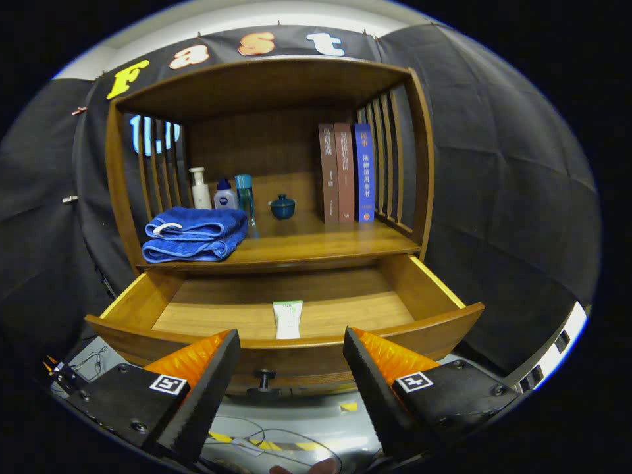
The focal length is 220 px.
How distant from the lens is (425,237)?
338 millimetres

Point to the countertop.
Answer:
(320, 245)

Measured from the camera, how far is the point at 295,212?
615 mm

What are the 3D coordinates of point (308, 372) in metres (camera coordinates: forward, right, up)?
(0.186, -0.004, -0.165)

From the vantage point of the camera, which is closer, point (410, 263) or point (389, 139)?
point (410, 263)

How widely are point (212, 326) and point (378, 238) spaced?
1.159 feet

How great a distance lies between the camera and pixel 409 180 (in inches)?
33.47

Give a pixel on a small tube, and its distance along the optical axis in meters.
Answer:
(288, 319), 0.326 meters

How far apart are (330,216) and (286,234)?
0.125 m

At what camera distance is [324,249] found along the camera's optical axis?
0.360m

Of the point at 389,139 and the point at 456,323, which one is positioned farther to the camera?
the point at 389,139

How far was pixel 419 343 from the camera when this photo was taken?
18.7cm

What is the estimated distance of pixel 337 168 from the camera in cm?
45.9

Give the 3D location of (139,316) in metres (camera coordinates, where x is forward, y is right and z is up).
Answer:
(0.249, -0.296, -0.153)

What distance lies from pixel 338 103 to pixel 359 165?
0.808 ft

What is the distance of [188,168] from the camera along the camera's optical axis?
52.4cm

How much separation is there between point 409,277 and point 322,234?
19.5 cm

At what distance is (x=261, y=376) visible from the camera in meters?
0.175
